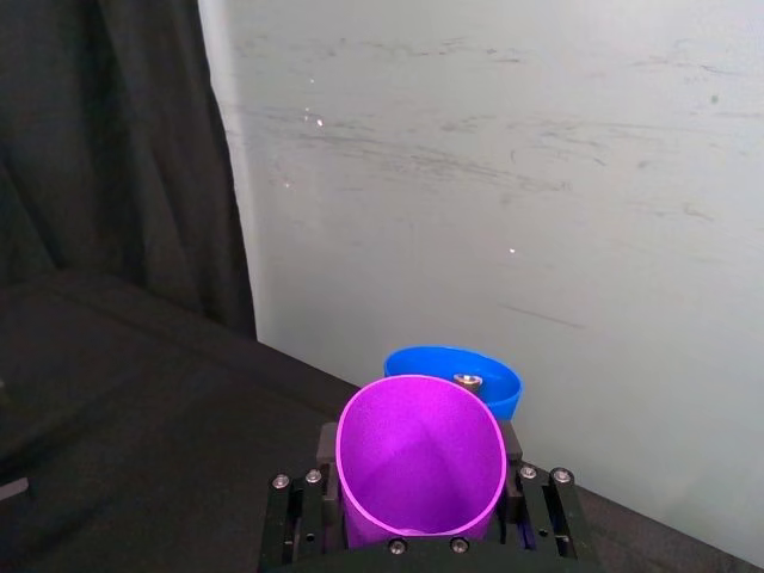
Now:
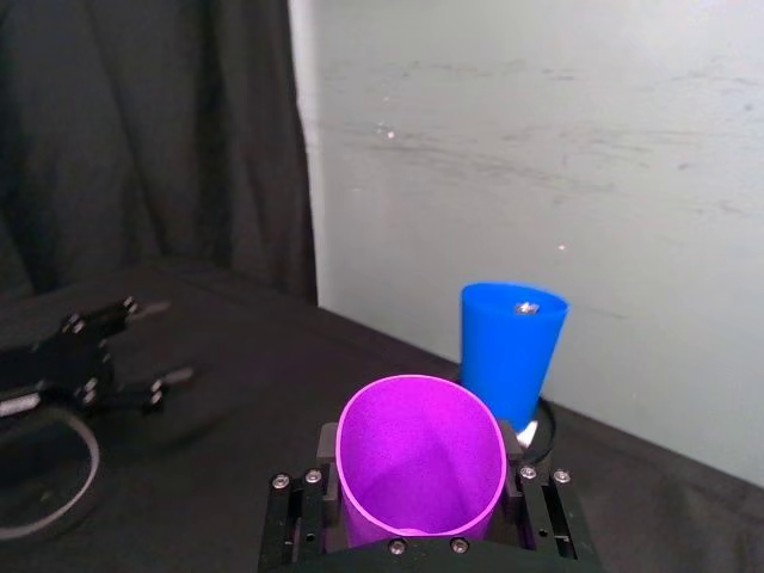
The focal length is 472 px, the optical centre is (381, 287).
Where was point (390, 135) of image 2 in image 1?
[319, 123]
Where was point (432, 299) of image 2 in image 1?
[375, 303]
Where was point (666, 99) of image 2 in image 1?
[625, 87]
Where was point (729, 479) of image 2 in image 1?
[702, 553]
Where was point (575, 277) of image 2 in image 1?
[527, 283]
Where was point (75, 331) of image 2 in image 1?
out of view
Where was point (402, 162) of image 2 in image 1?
[335, 154]
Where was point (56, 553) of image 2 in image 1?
out of view
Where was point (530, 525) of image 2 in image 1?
on the gripper
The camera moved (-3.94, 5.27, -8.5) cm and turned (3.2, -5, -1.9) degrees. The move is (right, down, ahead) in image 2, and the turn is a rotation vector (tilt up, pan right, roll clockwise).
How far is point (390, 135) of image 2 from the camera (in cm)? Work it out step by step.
Same point in image 1: (319, 123)
Lens distortion: small
Corrected for the turn = (319, 123) rotated by (-3.2, 5, 1.9) degrees = (366, 152)
Shift in x = 366 - 390 = -24 px
Pixels from centre = 366 - 381 = -15 px
Depth = (focal length * move right - pixels from centre * move ahead) / shift = (472 * (-3.94) - (-15) * (-8.5)) / (-24) = (-1859.68 - 127.5) / (-24) = -1987.18 / (-24) = 82.8 cm
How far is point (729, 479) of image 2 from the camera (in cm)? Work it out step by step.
Same point in image 1: (702, 553)
Lens distortion: small
Corrected for the turn = (702, 553) rotated by (-3.2, 5, 1.9) degrees = (769, 621)
Shift in y = 621 - 479 = 142 px
Pixels from centre = 621 - 287 = 334 px
Depth = (focal length * move down - pixels from centre * move ahead) / shift = (472 * 5.27 - 334 * (-8.5)) / 142 = (2487.44 - (-2839)) / 142 = 5326.44 / 142 = 37.5 cm
